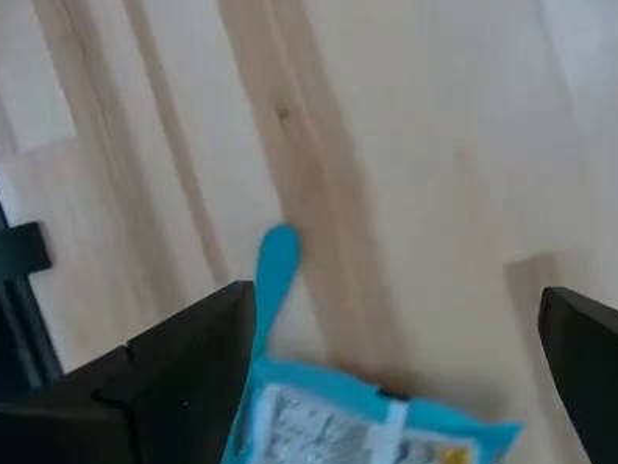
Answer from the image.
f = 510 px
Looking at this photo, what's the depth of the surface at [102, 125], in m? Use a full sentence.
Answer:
The surface at [102, 125] sits 0.252 metres from the camera.
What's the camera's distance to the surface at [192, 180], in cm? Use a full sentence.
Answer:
The z-distance from the camera to the surface at [192, 180] is 24.7 centimetres.
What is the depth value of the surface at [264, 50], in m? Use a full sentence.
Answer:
Seen from the camera, the surface at [264, 50] lies at a depth of 0.229 metres.
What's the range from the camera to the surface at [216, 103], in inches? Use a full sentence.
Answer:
The surface at [216, 103] sits 9.4 inches from the camera.
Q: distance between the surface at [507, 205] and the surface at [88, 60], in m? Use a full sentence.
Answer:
The distance separating the surface at [507, 205] and the surface at [88, 60] is roughly 0.207 metres.
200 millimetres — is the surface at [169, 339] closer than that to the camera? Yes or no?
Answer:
yes
